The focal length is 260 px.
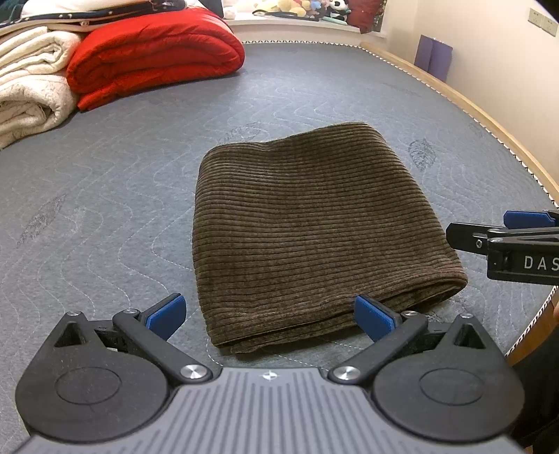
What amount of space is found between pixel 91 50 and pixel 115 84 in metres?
0.151

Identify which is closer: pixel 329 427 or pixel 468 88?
pixel 329 427

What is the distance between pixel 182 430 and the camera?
0.042 meters

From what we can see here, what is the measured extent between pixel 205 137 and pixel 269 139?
0.123 metres

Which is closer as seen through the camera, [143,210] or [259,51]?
[143,210]

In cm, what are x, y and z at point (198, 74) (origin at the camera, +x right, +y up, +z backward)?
(-22.6, 48.7, -66.2)

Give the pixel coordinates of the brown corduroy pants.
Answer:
(314, 223)

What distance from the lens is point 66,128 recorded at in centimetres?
54.8

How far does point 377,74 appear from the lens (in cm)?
83.3

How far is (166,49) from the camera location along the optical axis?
1.820ft

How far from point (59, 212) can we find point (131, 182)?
0.495ft

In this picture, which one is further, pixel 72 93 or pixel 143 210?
pixel 72 93

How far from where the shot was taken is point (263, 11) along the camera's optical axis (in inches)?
43.44

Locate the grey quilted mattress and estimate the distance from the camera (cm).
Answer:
(104,209), 35.0 cm

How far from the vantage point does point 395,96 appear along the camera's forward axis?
0.690 meters

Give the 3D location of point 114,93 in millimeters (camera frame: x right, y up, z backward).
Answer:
(-491, 439, -612)

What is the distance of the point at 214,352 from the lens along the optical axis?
234 mm

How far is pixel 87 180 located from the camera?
39.5cm

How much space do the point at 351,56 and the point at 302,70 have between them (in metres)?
0.459
